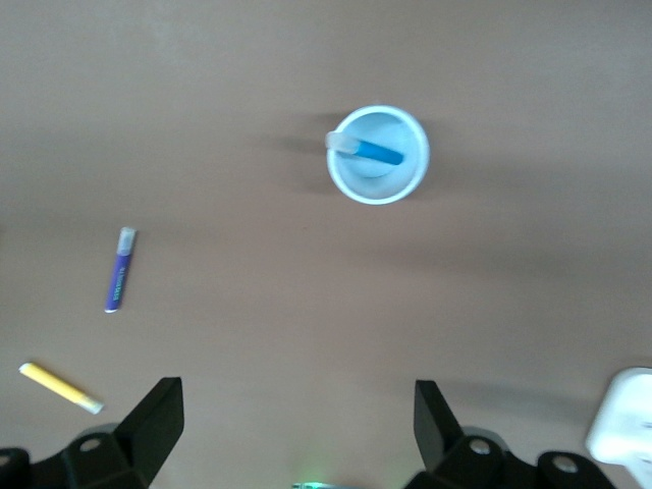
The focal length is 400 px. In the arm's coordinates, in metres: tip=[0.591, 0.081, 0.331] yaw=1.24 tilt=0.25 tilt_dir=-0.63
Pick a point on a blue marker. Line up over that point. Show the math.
Blue marker: at (368, 152)
Spot straight below the gripper: (337, 198)
Offset right in the image ≈ 0.034 m
Offset up in the image ≈ 0.065 m
Image right, in the arm's axes = (cos(yaw), sin(yaw)) = (cos(1.24), sin(1.24)) = (0.325, 0.946)
Image up, in the arm's axes = (-sin(yaw), cos(yaw)) = (-0.946, 0.325)
Move = offset right * image right + offset up * image up = 0.034 * (0.325, 0.946) + 0.065 * (-0.946, 0.325) = (-0.050, 0.053) m
New position = tip + move = (0.591, 0.081) + (-0.050, 0.053) = (0.541, 0.134) m
Length of the move = sqrt((-0.050)^2 + 0.053^2) = 0.073 m
Already lined up (within 0.02 m)? 0.073 >= 0.02, so no
